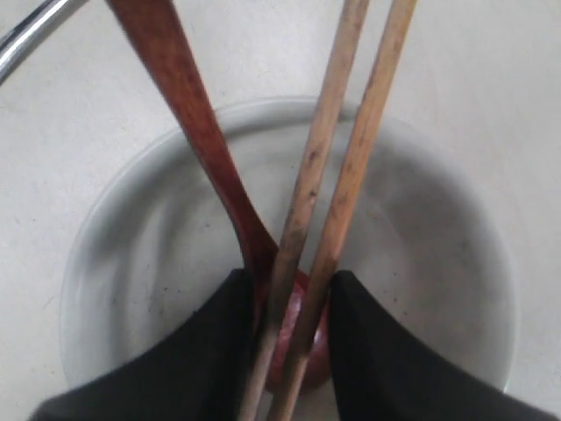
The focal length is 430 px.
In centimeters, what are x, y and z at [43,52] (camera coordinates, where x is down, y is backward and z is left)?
(-5.3, -16.5, 8.9)

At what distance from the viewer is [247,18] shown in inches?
6.55

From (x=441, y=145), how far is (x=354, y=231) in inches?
1.95

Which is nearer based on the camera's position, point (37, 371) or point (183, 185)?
point (183, 185)

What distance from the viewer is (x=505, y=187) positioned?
17.7 cm

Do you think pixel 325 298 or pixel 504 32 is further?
pixel 504 32

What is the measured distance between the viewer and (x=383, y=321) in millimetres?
89

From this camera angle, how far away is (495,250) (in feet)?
0.406

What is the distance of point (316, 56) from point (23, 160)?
0.120m

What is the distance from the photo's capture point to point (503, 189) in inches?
6.96

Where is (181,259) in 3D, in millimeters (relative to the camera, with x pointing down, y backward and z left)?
(25, -161, 37)

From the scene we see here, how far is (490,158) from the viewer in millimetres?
175

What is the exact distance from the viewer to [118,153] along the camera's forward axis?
169mm

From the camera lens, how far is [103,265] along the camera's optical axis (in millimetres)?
126

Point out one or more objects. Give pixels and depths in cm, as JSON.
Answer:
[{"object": "off-white bowl", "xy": [132, 264], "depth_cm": 13.9}, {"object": "reddish-brown spoon", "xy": [194, 123], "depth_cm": 10.8}]

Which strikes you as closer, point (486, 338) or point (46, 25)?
point (486, 338)

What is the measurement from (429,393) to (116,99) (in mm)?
149

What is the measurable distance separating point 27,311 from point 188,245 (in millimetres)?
71
